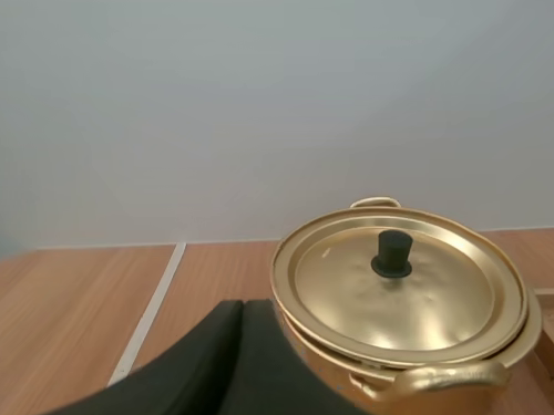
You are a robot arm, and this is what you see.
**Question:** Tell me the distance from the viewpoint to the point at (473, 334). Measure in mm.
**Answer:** Estimated at 241 mm.

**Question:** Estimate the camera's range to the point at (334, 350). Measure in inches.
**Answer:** Maybe 9.4 in.

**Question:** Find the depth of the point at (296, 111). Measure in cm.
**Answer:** Around 44.5 cm.

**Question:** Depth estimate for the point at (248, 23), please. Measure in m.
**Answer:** Roughly 0.412 m.

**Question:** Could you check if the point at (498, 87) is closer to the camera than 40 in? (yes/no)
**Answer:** yes

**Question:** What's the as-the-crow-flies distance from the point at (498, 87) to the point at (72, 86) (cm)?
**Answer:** roughly 43.2 cm

